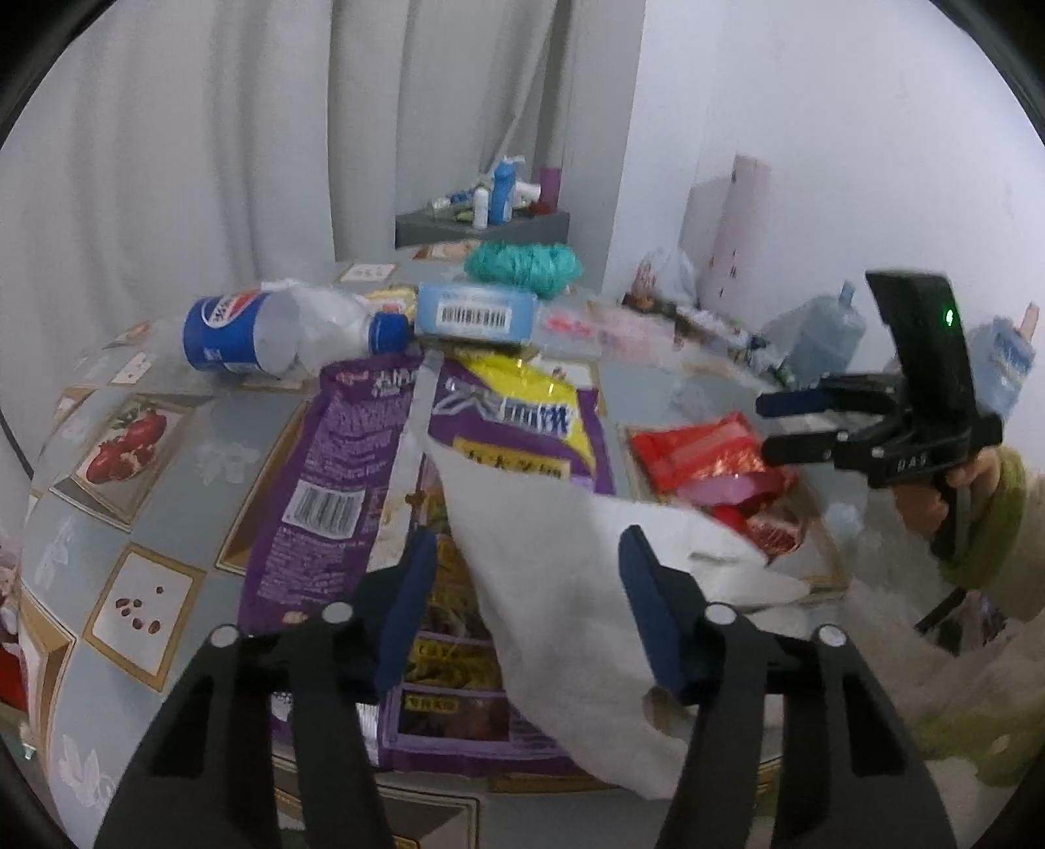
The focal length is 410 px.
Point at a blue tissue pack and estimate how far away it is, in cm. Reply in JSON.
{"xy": [477, 314], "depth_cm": 24.9}
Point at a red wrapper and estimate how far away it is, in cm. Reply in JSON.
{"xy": [706, 451], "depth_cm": 22.0}
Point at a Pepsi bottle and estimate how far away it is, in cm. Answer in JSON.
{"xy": [262, 334], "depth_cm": 23.4}
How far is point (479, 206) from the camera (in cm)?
90.8
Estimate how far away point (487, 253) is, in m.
0.38
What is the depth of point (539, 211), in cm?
117.8
